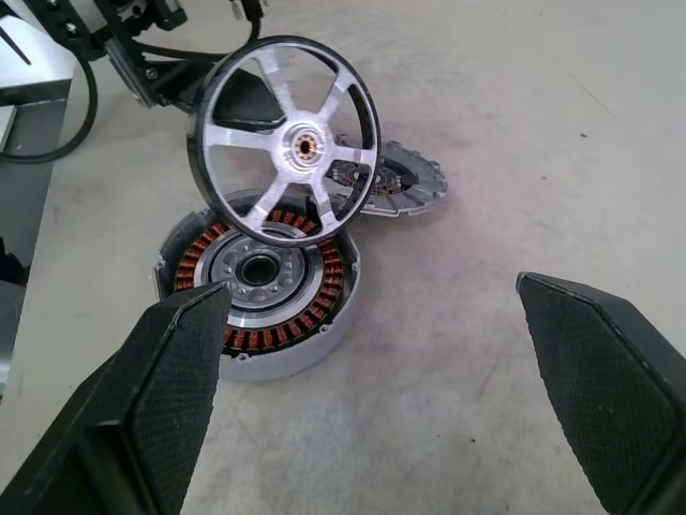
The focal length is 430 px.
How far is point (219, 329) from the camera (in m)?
0.09
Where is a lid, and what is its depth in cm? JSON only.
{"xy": [402, 189], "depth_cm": 23.2}
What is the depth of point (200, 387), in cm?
7.9
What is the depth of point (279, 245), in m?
0.18
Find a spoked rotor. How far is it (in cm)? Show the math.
Position in the image: (283, 140)
Edges: (284, 37), (284, 246)
Size in the image = 246 − 37 = 209 px
Real size ≈ 8.1 cm
Distance = focal length × real size ÷ size in the image = 430 × 8.1 ÷ 209 = 16.7 cm
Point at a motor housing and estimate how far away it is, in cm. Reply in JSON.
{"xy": [257, 283], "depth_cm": 19.1}
